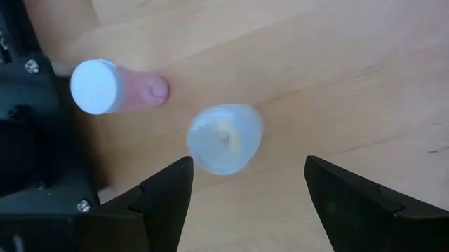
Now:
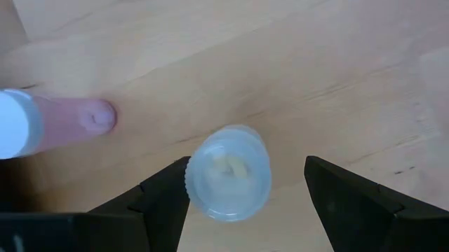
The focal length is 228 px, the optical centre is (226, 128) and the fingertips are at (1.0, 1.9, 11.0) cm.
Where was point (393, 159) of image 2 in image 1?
[429, 138]
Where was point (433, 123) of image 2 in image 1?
out of view
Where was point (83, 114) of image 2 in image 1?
[143, 86]
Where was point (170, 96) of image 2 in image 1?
[217, 73]
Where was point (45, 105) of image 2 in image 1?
[125, 74]
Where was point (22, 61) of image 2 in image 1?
[93, 41]
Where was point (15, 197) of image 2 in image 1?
[82, 157]
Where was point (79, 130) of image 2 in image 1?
[140, 100]
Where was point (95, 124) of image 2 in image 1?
[152, 96]
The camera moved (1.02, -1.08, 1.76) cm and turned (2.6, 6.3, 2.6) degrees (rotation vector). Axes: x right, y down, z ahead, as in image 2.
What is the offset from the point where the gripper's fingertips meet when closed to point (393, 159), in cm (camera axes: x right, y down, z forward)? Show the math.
Match in image 1: (429, 138)
Lens distortion: small
Corrected for the turn = (429, 138) rotated by (-2.6, -6.3, -2.6) degrees = (389, 139)
Parallax in y = 139 − 159 = -20 px
Pixels from centre = 139 − 128 = 11 px
Depth = (focal length × move down − pixels from centre × move ahead) / parallax = (228 × (-1.08) − 11 × 1.76) / (-20) = (-246.24 − 19.36) / (-20) = -265.6 / (-20) = 13.3 cm
Right of the camera = (x − centre x) × depth / focal length = (393 − 226) × 13.3 / 228 = 9.7 cm
Down from the camera = (y − centre y) × depth / focal length = (159 − 128) × 13.3 / 228 = 1.8 cm
From the fingertips = (right, down, depth) − fingertips = (9.7, 1.8, 13.3) − (1.0, 1.9, 11.0) = (8.7, -0.1, 2.3) cm
If I closed now, would that point be between the fingertips? no
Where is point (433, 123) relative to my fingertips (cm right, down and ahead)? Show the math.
Match in image 1: out of view, so can't triangulate
Depth by eye ≈ 13.0 cm
Right of the camera ≈ 12.0 cm
Down from the camera ≈ -0.3 cm
From the fingertips = (right, down, depth) − fingertips = (12.0, -0.3, 13.0) − (1.0, 1.9, 11.0) = (11.0, -2.2, 2.0) cm
If I closed now, would that point be between the fingertips? no
